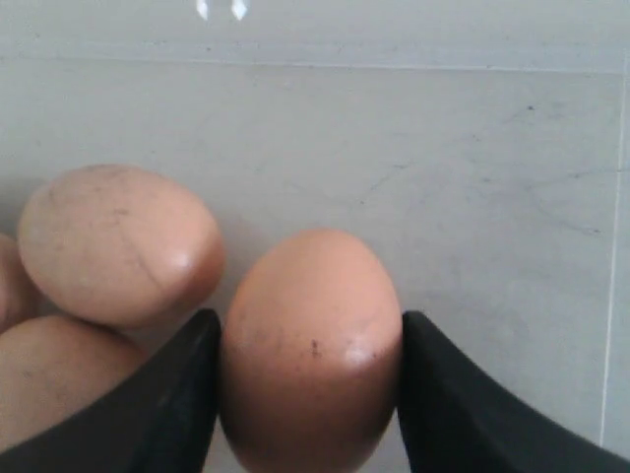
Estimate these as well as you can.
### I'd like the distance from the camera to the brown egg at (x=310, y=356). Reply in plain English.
Along the camera's viewing axis, the brown egg at (x=310, y=356) is 0.088 m out.

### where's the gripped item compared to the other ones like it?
it's between the black gripper fingers, to the right of the other eggs.

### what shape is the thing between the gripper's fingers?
oval, egg-shaped

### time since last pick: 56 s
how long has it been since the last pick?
56 s

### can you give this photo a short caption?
gripper holding a brown egg

